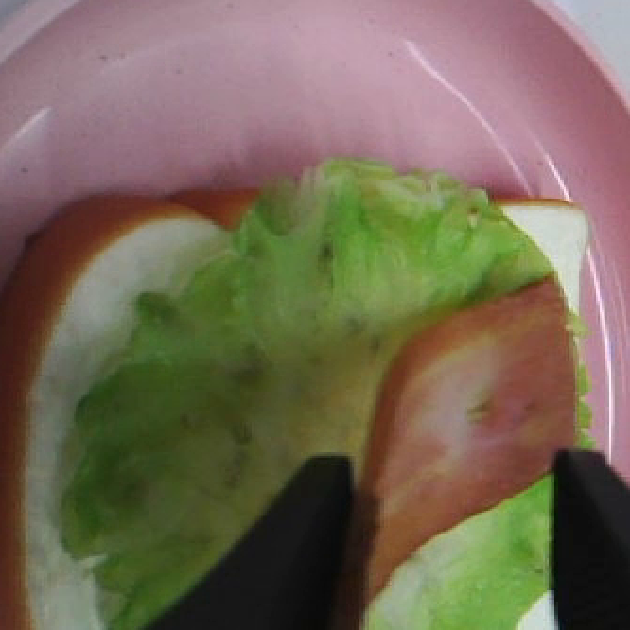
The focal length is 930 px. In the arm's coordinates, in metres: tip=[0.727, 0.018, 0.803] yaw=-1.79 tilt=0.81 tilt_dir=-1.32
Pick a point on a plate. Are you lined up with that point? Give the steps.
Plate: pixel (239, 50)
Spot straight below the gripper: (265, 461)
Gap right in the picture ~ 0.010 m, ignoring height (the point only appears left of the landing spot because of the viewpoint)
Gap up in the picture ~ 0.071 m
Picture right, in the arm's axes = (cos(yaw), sin(yaw)) = (cos(-1.79), sin(-1.79)) = (-0.217, -0.976)
Picture up, in the arm's axes = (-sin(yaw), cos(yaw)) = (0.976, -0.217)
Move = gap right * picture right + gap up * picture up = 0.010 * (-0.217, -0.976) + 0.071 * (0.976, -0.217) = (0.067, -0.025) m
Target = tip + move = (0.727, 0.018) + (0.067, -0.025) = (0.794, -0.007) m
Distance to move = sqrt(0.067**2 + (-0.025)**2) = 0.072 m
Lined up (within 0.02 m)? 0.072 >= 0.02, so no
